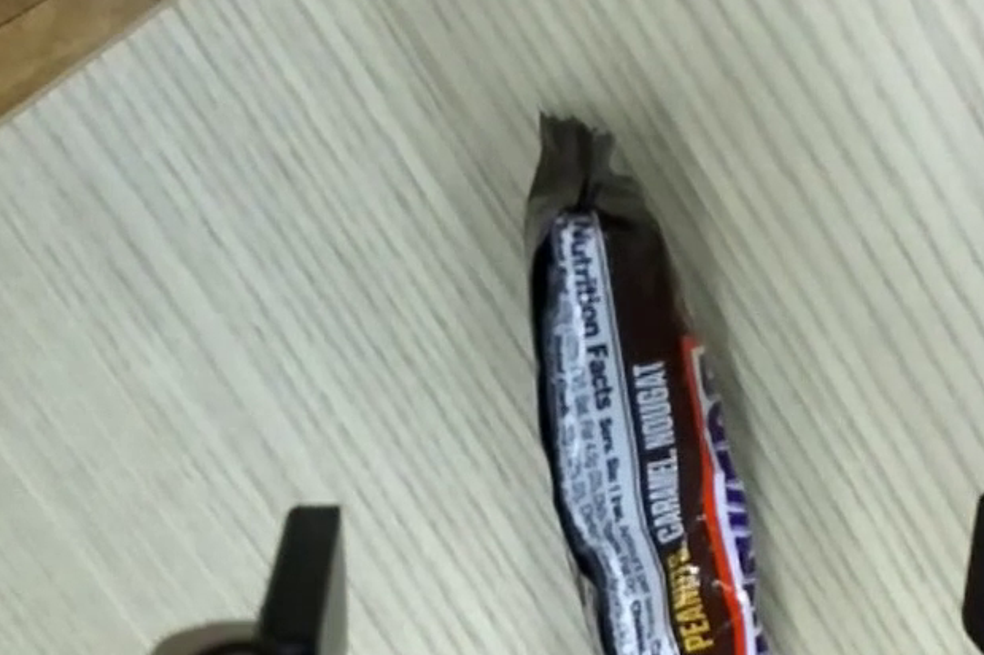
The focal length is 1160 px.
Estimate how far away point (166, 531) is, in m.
0.240
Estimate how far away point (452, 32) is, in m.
0.203
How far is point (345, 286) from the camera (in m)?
0.219
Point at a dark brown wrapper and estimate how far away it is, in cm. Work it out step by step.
Location: (644, 490)
Edges: (550, 481), (724, 433)
Apparent span = sqrt((724 - 550)^2 + (481 - 433)^2) = 180 px
Actual span: about 3.2 cm
Depth = focal length * actual span / apparent span = 1160 * 3.2 / 180 = 20.6 cm
